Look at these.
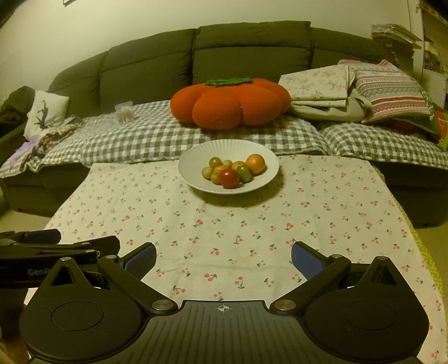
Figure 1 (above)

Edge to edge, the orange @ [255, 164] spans 3.5 cm.
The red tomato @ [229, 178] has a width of 3.8 cm.
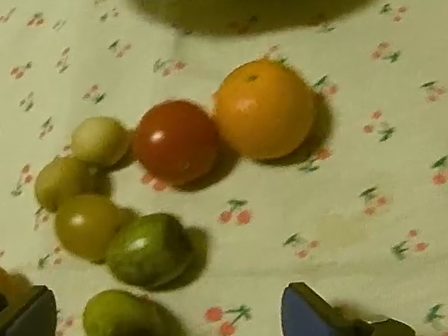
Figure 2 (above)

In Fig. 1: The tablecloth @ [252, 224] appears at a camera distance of 33.3 cm.
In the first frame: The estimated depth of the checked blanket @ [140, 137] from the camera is 54.5 cm.
